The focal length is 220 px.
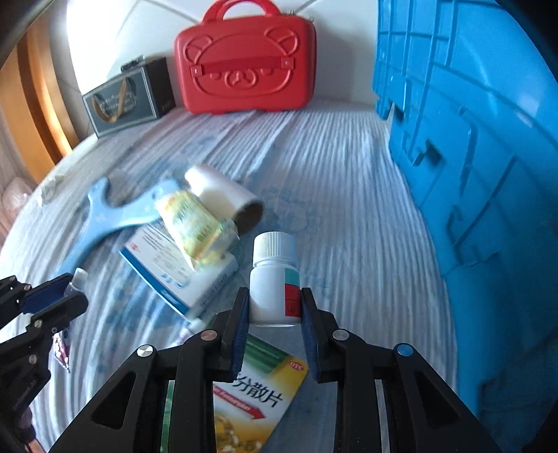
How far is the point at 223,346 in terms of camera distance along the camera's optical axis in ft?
0.239

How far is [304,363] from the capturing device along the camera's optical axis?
0.440 ft

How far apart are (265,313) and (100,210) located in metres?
0.299

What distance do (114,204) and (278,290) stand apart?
0.315 m

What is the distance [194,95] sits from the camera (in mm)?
373

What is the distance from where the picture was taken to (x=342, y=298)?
0.597ft

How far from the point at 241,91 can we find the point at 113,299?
43.2 centimetres

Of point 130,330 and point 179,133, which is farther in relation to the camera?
point 179,133

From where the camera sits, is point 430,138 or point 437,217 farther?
point 437,217

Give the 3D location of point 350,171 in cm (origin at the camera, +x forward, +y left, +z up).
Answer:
(29.1, -11.1, 9.8)

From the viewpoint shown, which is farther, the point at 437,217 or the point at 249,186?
the point at 249,186

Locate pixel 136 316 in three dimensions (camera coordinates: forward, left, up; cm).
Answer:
(17.0, 13.7, -7.8)

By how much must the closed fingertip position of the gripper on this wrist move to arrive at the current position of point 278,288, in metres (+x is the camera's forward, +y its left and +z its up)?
(-0.025, -0.001, 0.012)

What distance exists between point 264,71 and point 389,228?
36.9cm

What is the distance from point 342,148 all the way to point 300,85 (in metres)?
0.172

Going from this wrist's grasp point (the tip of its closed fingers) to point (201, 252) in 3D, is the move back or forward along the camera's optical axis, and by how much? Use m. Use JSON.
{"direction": "forward", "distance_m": 0.038}

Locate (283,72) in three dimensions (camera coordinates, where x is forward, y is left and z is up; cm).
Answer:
(33.3, -1.6, 32.8)

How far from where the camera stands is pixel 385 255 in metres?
0.207

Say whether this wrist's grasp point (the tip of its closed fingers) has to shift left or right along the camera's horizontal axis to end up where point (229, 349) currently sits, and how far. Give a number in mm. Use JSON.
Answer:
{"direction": "left", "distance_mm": 18}

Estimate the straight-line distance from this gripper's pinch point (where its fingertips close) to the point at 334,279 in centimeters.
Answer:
8.5

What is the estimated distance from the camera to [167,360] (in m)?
0.064

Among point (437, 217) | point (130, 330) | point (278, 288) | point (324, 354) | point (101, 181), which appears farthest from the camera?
point (101, 181)

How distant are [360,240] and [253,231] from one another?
115mm

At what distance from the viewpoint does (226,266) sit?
0.184 metres

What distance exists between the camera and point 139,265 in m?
0.185

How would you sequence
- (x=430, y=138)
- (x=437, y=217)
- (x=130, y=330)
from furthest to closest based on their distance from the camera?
1. (x=437, y=217)
2. (x=130, y=330)
3. (x=430, y=138)

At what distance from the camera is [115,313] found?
0.556ft
